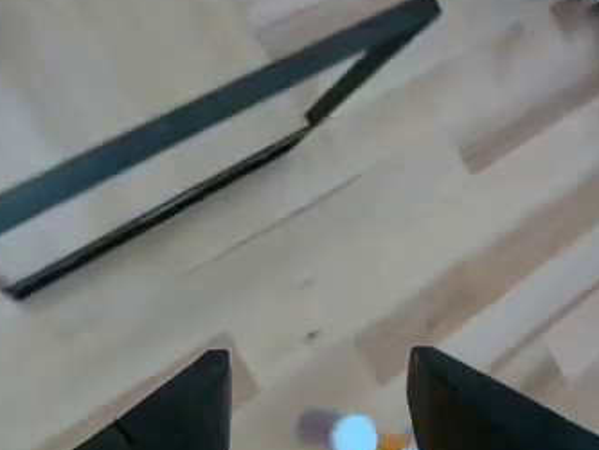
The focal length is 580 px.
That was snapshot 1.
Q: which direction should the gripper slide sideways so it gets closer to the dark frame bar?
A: Right.
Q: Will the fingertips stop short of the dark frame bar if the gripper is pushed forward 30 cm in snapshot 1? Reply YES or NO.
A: NO.
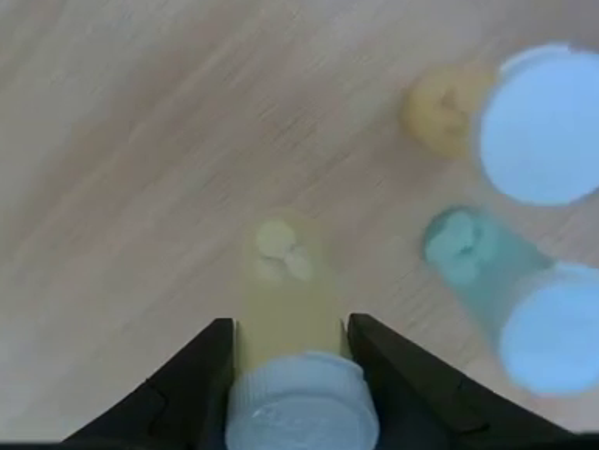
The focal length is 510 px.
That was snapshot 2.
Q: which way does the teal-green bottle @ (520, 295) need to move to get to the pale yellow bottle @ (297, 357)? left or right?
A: Left.
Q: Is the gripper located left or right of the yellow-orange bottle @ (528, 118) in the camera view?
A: Left.
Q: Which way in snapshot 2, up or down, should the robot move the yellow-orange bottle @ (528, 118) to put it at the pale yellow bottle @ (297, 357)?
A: Down.
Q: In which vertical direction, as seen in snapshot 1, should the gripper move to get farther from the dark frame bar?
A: Down.
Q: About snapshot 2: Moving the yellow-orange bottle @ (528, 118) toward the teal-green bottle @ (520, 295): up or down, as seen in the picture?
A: Down.
